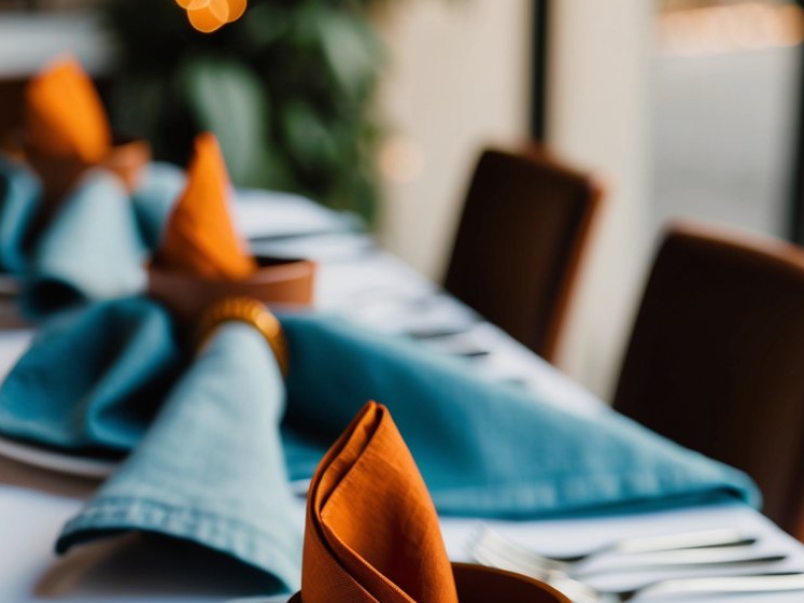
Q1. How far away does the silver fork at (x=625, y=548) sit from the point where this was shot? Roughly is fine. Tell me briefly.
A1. Looks like 39in.

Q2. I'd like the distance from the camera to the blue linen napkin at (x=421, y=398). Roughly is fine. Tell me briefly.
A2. Approximately 43in.

